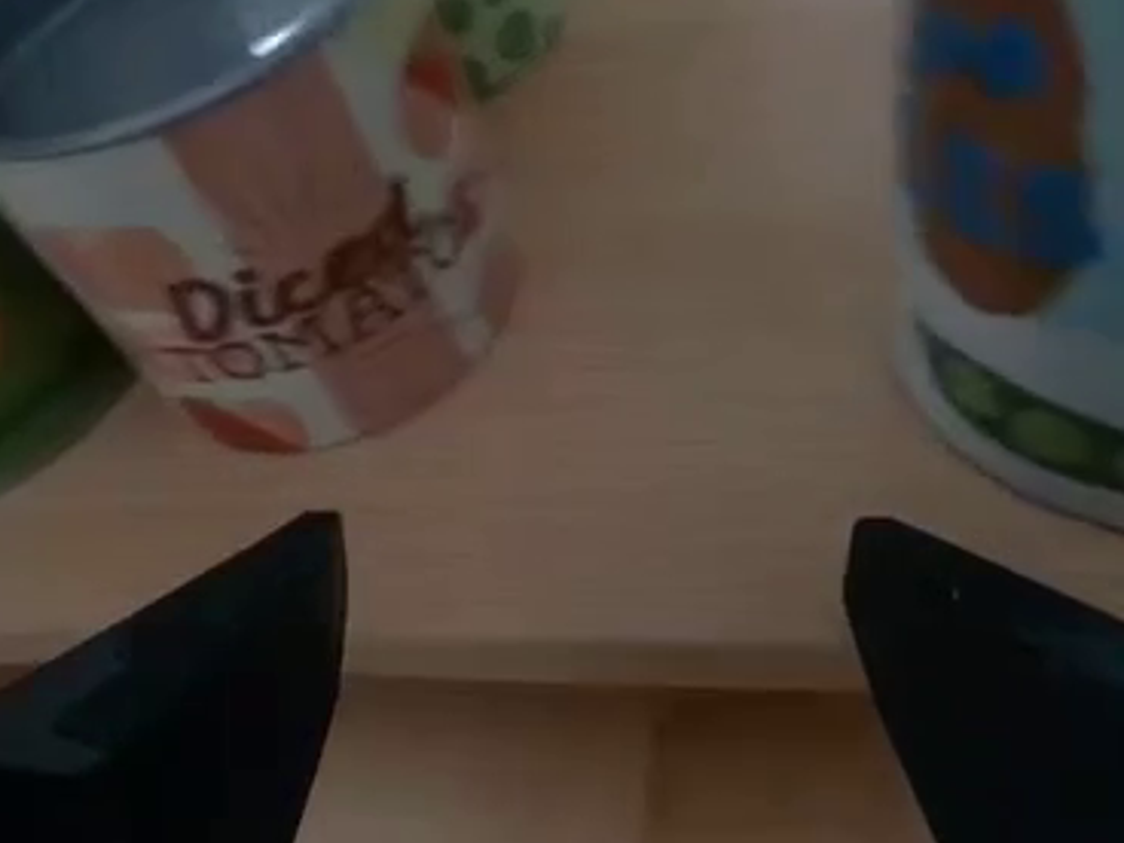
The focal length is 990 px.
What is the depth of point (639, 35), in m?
0.191
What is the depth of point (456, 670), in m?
0.128
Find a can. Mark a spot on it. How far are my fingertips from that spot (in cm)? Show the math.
Where the fingertips would meet: pixel (621, 573), depth ≈ 11.0 cm
Can: pixel (200, 111), depth ≈ 10.1 cm
Forward = object depth − fingertip depth = 10.1 − 11.0 = -0.9 cm
Right of the fingertips ≈ -4.4 cm
Down from the fingertips ≈ -4.9 cm
Total distance = √(forward² + right² + down²) = √((-0.9)² + (-4.4)² + (-4.9)²) = 6.6 cm
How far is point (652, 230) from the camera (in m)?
0.158
